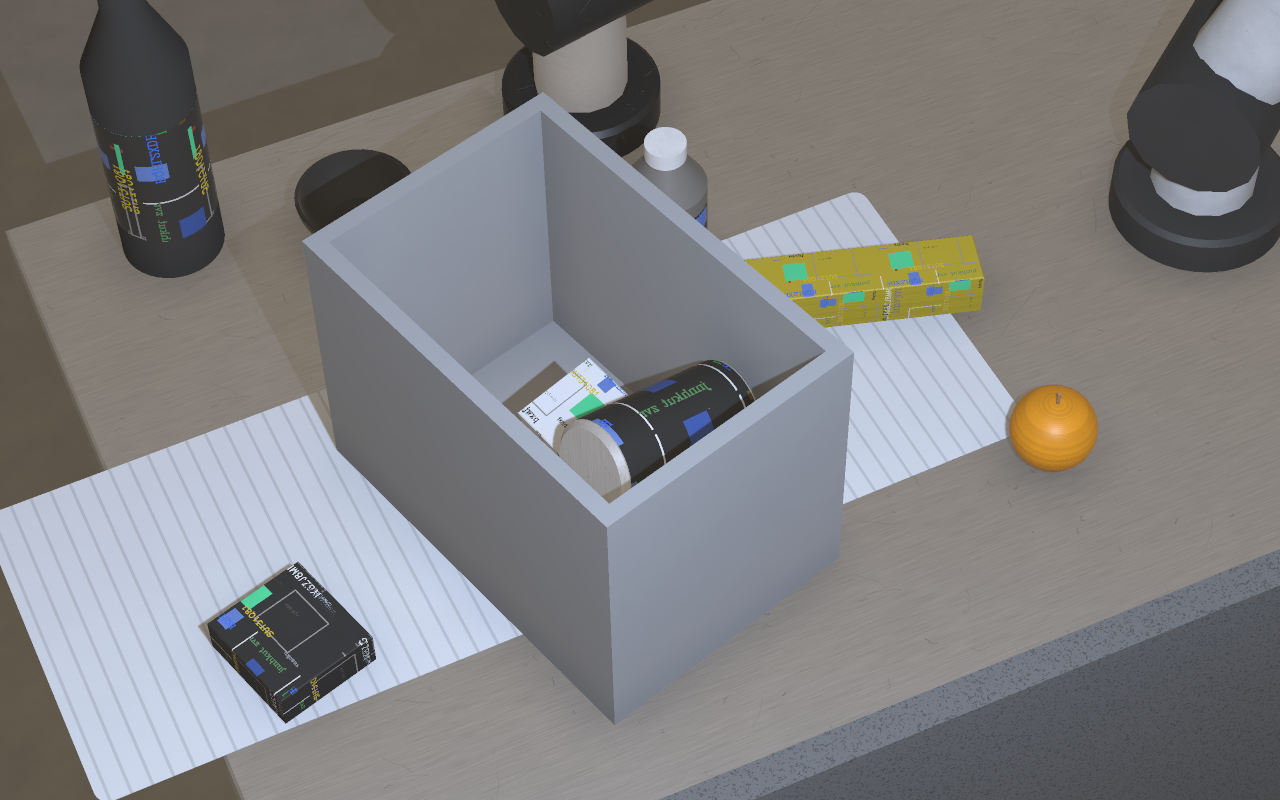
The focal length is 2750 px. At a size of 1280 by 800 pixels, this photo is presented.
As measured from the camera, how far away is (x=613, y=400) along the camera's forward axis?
1781 millimetres

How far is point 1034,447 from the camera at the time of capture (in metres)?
1.875

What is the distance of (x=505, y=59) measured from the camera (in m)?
3.214

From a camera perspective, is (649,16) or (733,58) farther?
(649,16)

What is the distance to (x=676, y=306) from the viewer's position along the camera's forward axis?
5.983 feet

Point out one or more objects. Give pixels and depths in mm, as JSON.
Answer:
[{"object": "can", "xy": [652, 426], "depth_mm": 1723}]

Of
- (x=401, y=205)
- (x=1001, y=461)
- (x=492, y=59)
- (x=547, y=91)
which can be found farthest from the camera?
(x=492, y=59)

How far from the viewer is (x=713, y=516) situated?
1.699 metres

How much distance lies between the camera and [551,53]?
2040mm

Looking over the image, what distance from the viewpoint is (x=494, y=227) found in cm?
187.1

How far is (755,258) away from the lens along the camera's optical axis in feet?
6.671

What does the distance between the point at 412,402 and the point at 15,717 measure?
1.063m

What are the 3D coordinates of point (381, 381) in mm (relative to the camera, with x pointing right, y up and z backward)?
(-167, 12, -1781)

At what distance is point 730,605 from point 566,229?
29.2 cm

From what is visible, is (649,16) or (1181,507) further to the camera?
(649,16)

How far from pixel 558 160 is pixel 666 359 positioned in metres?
0.156

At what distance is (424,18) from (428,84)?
0.361 ft

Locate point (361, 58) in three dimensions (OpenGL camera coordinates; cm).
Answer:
(-32.6, 39.9, -321.9)
